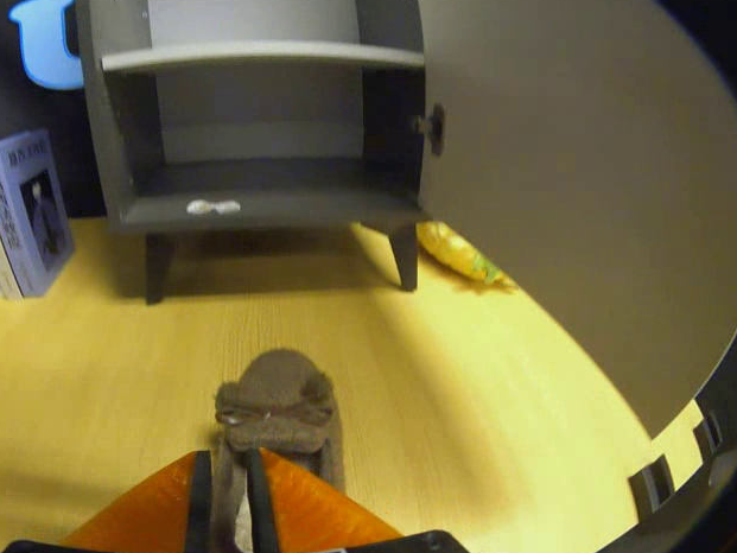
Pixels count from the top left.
Q: please estimate depth for the spot at pixel (525, 247)
A. 27.6 centimeters
B. 15.0 centimeters
A: A
Q: Which has the larger depth value, the spot at pixel (67, 129) or the spot at pixel (105, 426)?
A. the spot at pixel (67, 129)
B. the spot at pixel (105, 426)
A: A
Q: Now find how far the spot at pixel (525, 247) is from the spot at pixel (105, 426).
A. 36.9 centimeters
B. 77.9 centimeters
A: A
Q: So how far away from us is the spot at pixel (248, 209) in this picture?
A. 27.6 centimeters
B. 39.4 centimeters
C. 56.2 centimeters
D. 19.3 centimeters
A: B
